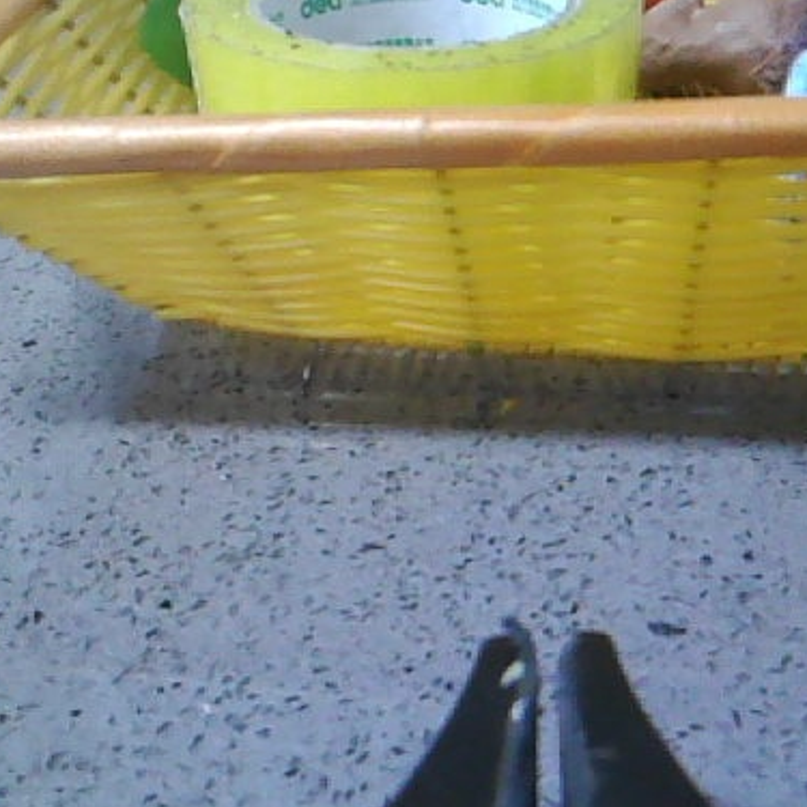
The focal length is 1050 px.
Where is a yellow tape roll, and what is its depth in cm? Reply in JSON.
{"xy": [412, 20], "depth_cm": 30.2}
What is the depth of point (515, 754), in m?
0.087
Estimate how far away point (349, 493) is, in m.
0.204
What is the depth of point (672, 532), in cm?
19.3
